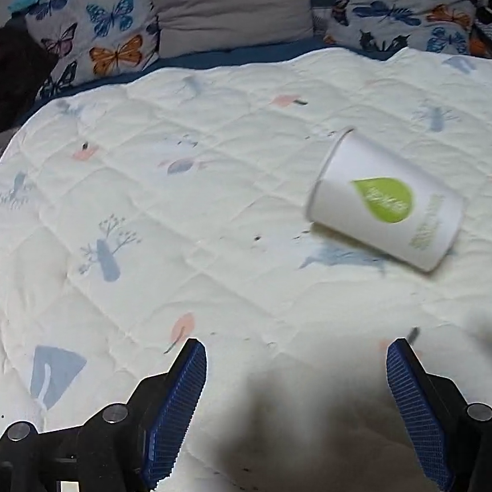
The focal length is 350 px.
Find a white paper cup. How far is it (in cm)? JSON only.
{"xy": [369, 194], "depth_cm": 18.2}
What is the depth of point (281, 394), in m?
0.178
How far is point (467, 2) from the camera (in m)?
1.070
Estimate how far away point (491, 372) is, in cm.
17.8
